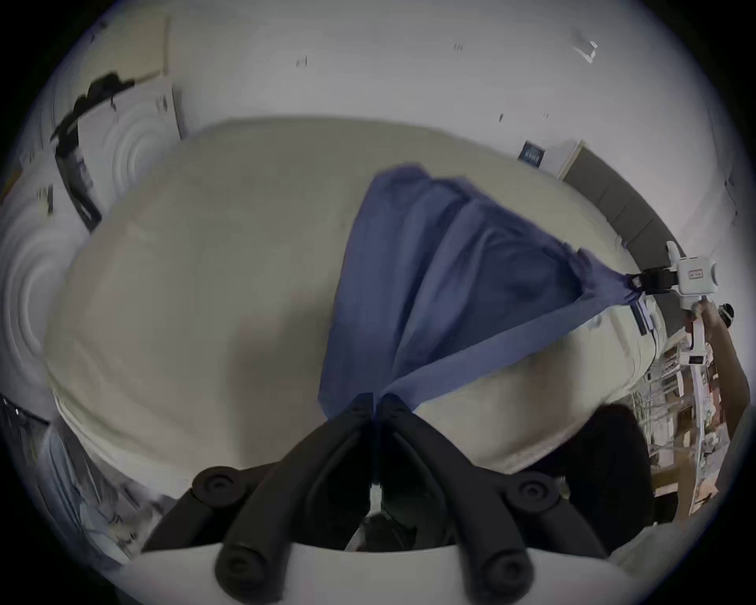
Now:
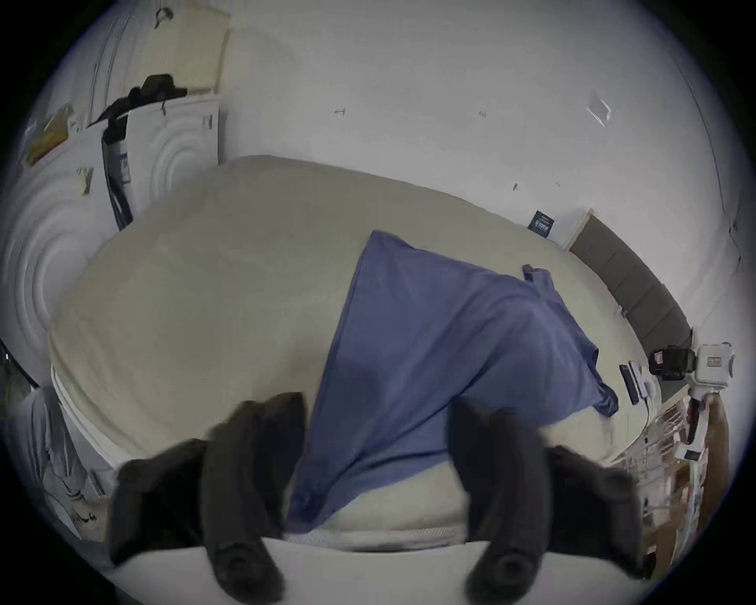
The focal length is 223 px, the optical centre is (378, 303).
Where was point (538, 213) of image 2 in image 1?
[527, 143]
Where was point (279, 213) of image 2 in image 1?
[256, 164]
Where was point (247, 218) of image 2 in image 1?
[222, 176]
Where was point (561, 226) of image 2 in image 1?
[552, 157]
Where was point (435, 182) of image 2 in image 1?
[415, 117]
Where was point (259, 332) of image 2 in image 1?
[255, 281]
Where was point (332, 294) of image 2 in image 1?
[329, 228]
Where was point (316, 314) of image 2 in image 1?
[317, 250]
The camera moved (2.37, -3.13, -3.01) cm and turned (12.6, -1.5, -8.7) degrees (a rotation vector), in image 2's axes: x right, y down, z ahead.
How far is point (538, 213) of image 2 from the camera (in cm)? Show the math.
Same point in image 1: (527, 143)
Lens distortion: too large to triangulate
Estimated depth ≈ 104.9 cm
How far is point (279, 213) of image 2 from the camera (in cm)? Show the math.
Same point in image 1: (256, 164)
Lens distortion: too large to triangulate
Estimated depth ≈ 46.3 cm
